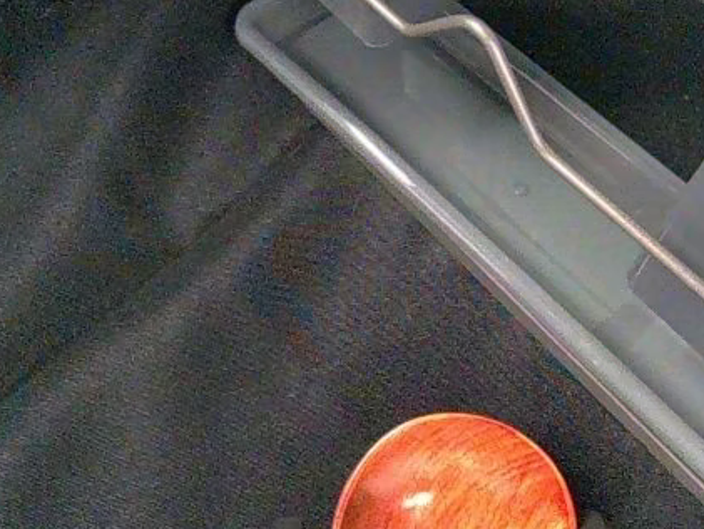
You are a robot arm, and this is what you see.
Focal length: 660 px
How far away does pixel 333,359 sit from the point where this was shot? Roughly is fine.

8 inches.

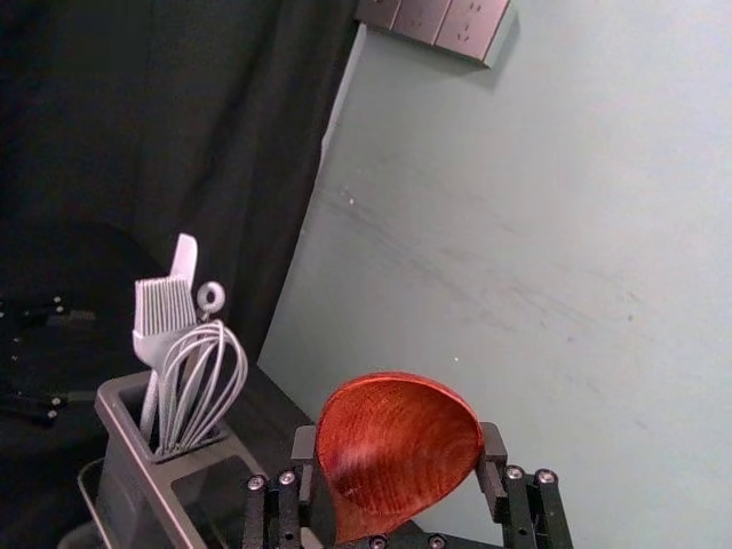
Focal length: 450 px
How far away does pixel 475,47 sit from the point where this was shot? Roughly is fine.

26 inches.

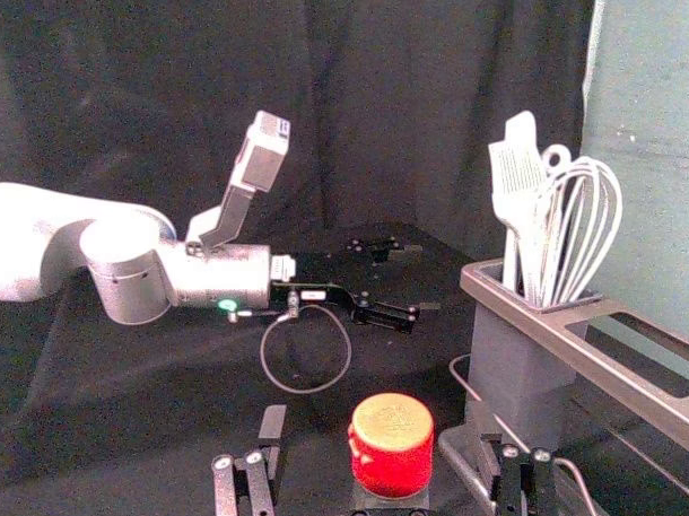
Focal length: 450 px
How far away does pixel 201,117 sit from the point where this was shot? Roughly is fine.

29 inches.

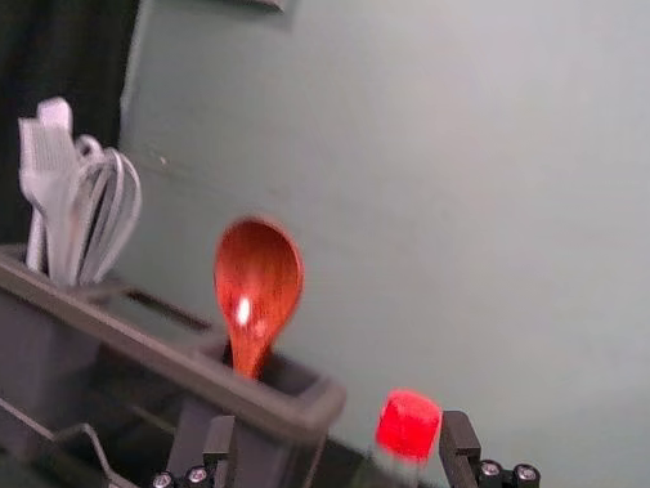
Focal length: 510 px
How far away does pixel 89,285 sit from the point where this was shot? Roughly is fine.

12 inches.

